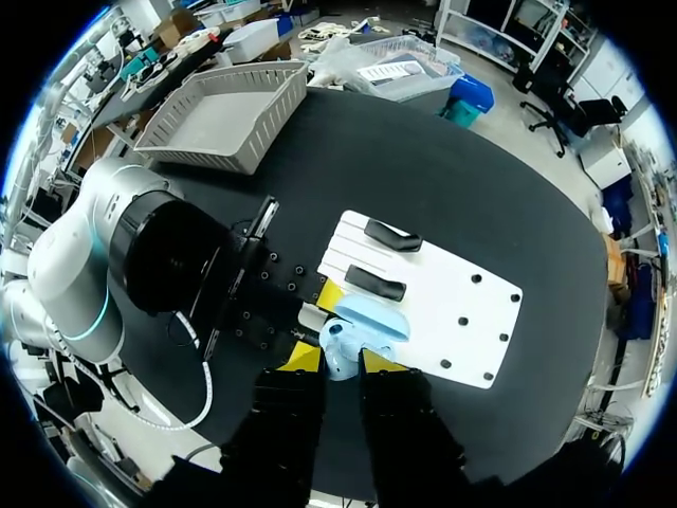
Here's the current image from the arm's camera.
- Guess how far the case at (x=354, y=330) is from the lens.
(A) 8.2 centimeters
(B) 12.8 centimeters
- (B)
- Out of point (x=270, y=252) and point (x=491, y=332), which is closer in?
(A) point (x=270, y=252)
(B) point (x=491, y=332)
- (A)
- nearer the camera? point (x=444, y=347) or point (x=518, y=182)
(A) point (x=518, y=182)
(B) point (x=444, y=347)
- (B)
- Could you work out the distance between the case at (x=354, y=330) and point (x=444, y=347)?
(A) 19.2 centimeters
(B) 34.1 centimeters
- (A)
- How much extra depth does point (x=433, y=156) have over point (x=442, y=345)?
(A) 11.2 centimeters
(B) 5.6 centimeters
- (B)
- From this vantage point, how far off is point (x=380, y=324)?
(A) 4.6 centimeters
(B) 7.5 centimeters
(C) 2.9 centimeters
(D) 12.1 centimeters
- (D)
- Could you work out the distance between point (x=518, y=182) and point (x=442, y=345)?
(A) 10.7 centimeters
(B) 18.8 centimeters
(C) 33.1 centimeters
- (C)
